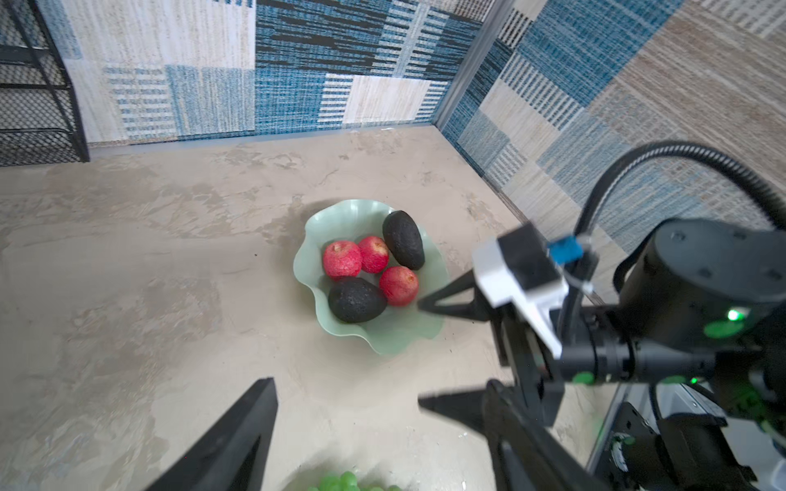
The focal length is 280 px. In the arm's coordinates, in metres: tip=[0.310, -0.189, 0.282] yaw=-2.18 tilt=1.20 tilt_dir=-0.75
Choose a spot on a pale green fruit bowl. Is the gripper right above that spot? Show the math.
Pale green fruit bowl: pixel (353, 219)
Spot straight below the gripper: (290, 460)
Error right in the picture: about 0.038 m
Error up in the picture: about 0.286 m
Picture right, in the arm's axes = (cos(yaw), sin(yaw)) = (cos(-2.18), sin(-2.18)) = (-0.572, -0.820)
Picture up, in the arm's axes = (-sin(yaw), cos(yaw)) = (0.820, -0.572)
Move = error right * picture right + error up * picture up = 0.038 * (-0.572, -0.820) + 0.286 * (0.820, -0.572) = (0.213, -0.195) m
Target = tip + move = (0.310, -0.189) + (0.213, -0.195) = (0.523, -0.384) m
Distance to move = sqrt(0.213^2 + (-0.195)^2) = 0.289 m
Lined up (within 0.02 m)? 0.289 >= 0.02, so no
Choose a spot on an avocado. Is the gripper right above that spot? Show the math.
Avocado: pixel (399, 229)
Spot straight below the gripper: (290, 460)
Error right in the picture: about 0.099 m
Error up in the picture: about 0.251 m
Picture right, in the arm's axes = (cos(yaw), sin(yaw)) = (cos(-2.18), sin(-2.18)) = (-0.572, -0.820)
Picture up, in the arm's axes = (-sin(yaw), cos(yaw)) = (0.820, -0.572)
Move = error right * picture right + error up * picture up = 0.099 * (-0.572, -0.820) + 0.251 * (0.820, -0.572) = (0.149, -0.225) m
Target = tip + move = (0.310, -0.189) + (0.149, -0.225) = (0.459, -0.414) m
Distance to move = sqrt(0.149^2 + (-0.225)^2) = 0.270 m
Lined up (within 0.02 m)? 0.270 >= 0.02, so no
